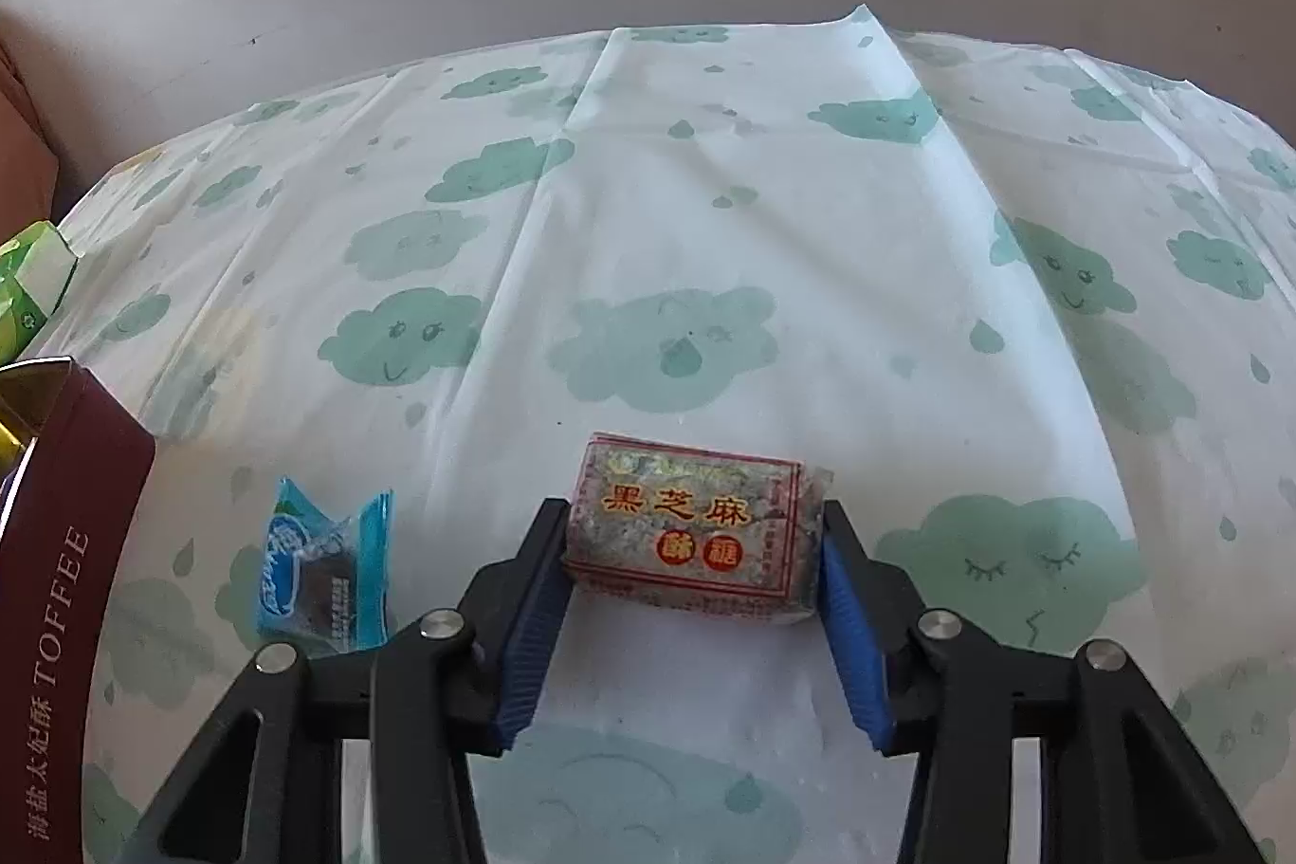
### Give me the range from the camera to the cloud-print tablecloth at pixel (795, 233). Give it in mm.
Somewhere near 196 mm.

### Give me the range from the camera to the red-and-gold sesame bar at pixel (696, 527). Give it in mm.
Somewhere near 106 mm.

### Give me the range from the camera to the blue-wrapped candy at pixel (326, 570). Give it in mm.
Somewhere near 104 mm.

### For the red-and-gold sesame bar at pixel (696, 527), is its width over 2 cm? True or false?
True.

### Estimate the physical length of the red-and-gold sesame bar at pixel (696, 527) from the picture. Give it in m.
0.047 m, roughly.

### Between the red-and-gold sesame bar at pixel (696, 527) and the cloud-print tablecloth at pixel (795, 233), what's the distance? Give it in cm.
I get 12.2 cm.

